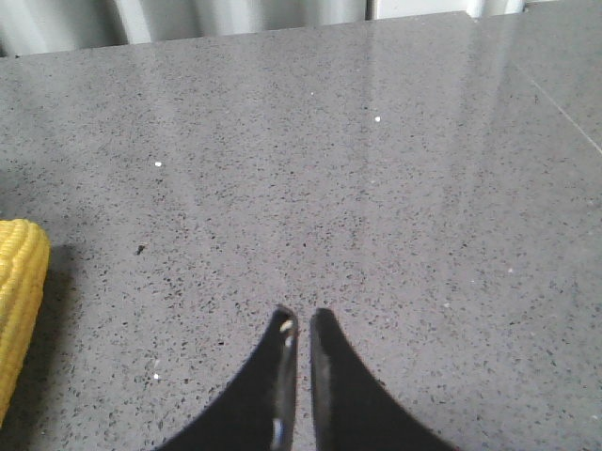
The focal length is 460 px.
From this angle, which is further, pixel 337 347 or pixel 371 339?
pixel 371 339

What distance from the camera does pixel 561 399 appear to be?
0.733ft

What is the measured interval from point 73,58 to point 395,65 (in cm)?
36.0

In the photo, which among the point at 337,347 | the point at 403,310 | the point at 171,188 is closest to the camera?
the point at 337,347

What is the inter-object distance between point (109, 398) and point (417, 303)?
172 millimetres

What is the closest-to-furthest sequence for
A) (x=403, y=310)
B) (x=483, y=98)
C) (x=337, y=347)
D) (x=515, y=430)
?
1. (x=337, y=347)
2. (x=515, y=430)
3. (x=403, y=310)
4. (x=483, y=98)

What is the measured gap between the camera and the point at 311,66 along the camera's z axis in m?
0.492

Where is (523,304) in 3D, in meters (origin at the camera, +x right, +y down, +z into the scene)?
(0.124, 0.051, 0.263)

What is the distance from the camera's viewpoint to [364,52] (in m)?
0.511

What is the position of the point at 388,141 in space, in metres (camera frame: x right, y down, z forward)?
(0.070, -0.062, 0.385)

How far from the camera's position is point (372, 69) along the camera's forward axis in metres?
0.479

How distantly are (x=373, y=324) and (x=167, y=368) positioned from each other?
11.3 centimetres

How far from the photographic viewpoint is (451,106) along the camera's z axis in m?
0.420

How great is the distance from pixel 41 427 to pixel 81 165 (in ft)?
0.713

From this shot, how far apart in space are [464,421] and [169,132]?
0.322 meters

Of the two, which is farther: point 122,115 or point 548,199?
point 122,115

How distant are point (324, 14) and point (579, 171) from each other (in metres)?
0.381

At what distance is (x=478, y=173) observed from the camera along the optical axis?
35.0cm

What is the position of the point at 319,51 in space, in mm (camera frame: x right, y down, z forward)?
(16, -185, 519)

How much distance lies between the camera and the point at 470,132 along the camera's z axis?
1.276 ft

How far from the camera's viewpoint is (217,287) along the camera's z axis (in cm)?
28.1

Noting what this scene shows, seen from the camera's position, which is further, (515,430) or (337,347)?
(515,430)

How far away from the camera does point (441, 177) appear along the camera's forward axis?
0.348 metres
